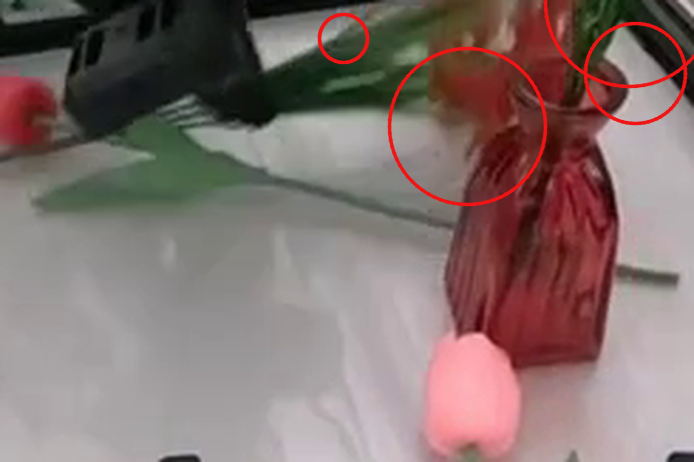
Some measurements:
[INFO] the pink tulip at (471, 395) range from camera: 31 centimetres
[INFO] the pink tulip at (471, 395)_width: 3 centimetres
